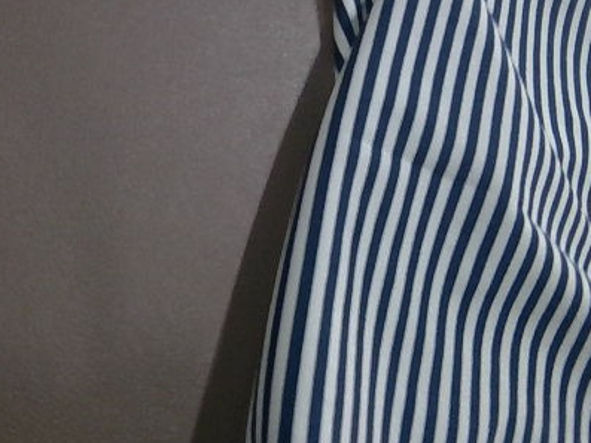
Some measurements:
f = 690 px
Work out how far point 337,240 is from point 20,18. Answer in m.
About 0.09m.
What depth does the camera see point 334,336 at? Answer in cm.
About 17cm.
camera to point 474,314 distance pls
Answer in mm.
About 198mm.
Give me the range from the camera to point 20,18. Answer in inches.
About 6in.
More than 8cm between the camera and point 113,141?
Yes.
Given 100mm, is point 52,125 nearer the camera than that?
No.
